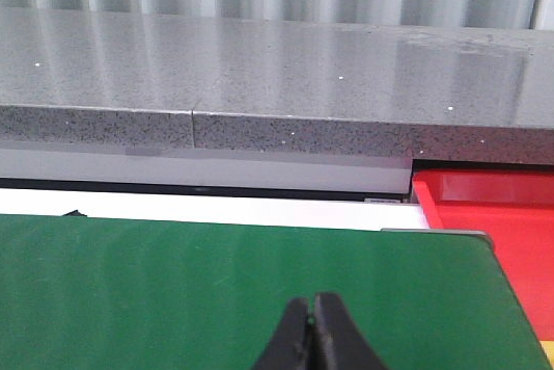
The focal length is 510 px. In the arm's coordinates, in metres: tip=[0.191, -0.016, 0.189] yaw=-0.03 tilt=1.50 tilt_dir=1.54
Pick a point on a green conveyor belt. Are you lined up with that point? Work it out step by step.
Green conveyor belt: at (95, 304)
Where the gripper would land, going straight down: below the image
Gap right in the image ≈ -0.118 m
Gap up in the image ≈ 0.141 m
Image right, in the arm's axes = (cos(yaw), sin(yaw)) = (cos(-0.03), sin(-0.03)) = (1.000, -0.030)
Image up, in the arm's axes = (-sin(yaw), cos(yaw)) = (0.030, 1.000)
Move = gap right · image right + gap up · image up = -0.118 · (1.000, -0.030) + 0.141 · (0.030, 1.000) = (-0.114, 0.145) m
Target = tip + move = (0.191, -0.016) + (-0.114, 0.145) = (0.077, 0.129) m
Distance to move = √((-0.114)² + 0.145²) = 0.184 m
Lined up (within 0.02 m)? 0.184 ≥ 0.02, so no
